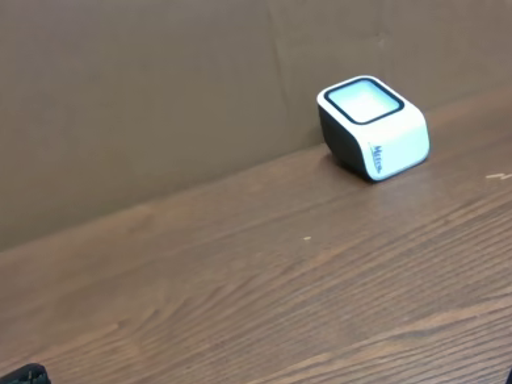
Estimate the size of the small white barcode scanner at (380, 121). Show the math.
Real span ≈ 11.3 cm
Edges: (328, 145), (415, 107)
Span in the image = √((415 - 328)² + (145 - 107)²) = 95 px
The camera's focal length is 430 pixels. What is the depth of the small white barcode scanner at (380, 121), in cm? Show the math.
Distance = focal length × real span / span in the image = 430 × 11.3 / 95 = 51.1 cm
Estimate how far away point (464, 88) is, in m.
0.644
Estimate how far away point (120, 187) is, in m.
0.613
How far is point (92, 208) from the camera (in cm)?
62.0
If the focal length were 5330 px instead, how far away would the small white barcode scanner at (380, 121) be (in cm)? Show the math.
Distance = focal length × real span / span in the image = 5330 × 11.3 / 95 = 634.0 cm
